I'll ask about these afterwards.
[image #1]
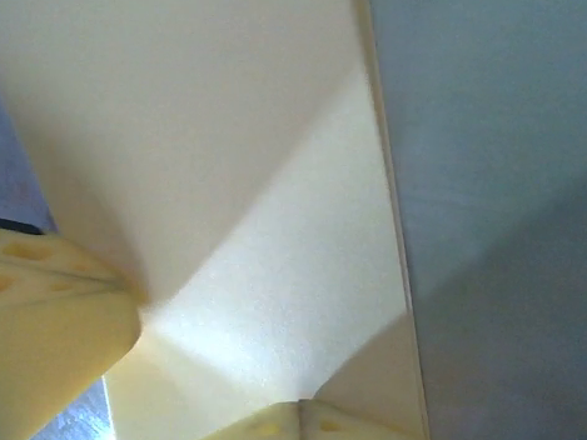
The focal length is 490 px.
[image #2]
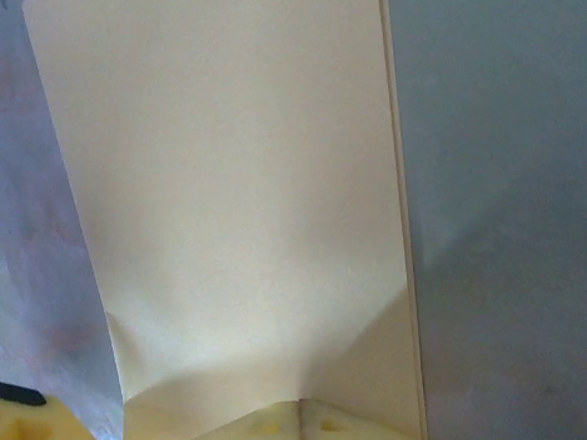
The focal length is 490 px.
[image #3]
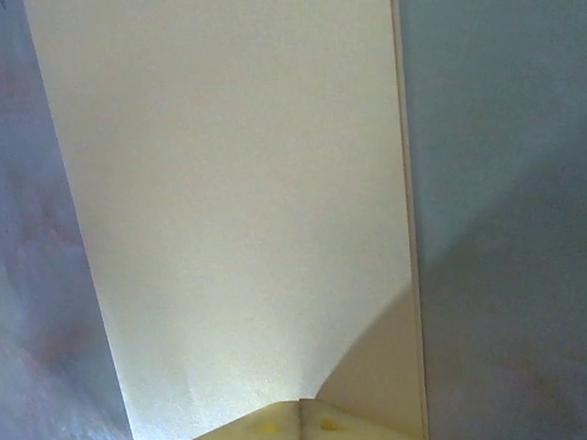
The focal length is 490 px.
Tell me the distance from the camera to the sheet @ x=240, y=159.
88 millimeters or so.
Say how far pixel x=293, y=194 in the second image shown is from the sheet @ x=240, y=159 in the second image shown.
Best guess: 13 millimeters.
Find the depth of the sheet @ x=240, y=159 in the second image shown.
Somewhere near 87 millimeters.
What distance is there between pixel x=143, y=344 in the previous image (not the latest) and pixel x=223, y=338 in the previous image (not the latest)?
Somewhere around 38 millimeters.
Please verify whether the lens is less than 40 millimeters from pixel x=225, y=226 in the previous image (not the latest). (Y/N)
N
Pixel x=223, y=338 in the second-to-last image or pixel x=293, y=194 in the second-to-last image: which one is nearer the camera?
Pixel x=293, y=194 in the second-to-last image is closest.
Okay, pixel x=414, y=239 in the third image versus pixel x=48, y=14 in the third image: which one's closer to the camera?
Pixel x=414, y=239 in the third image is closer to the camera.
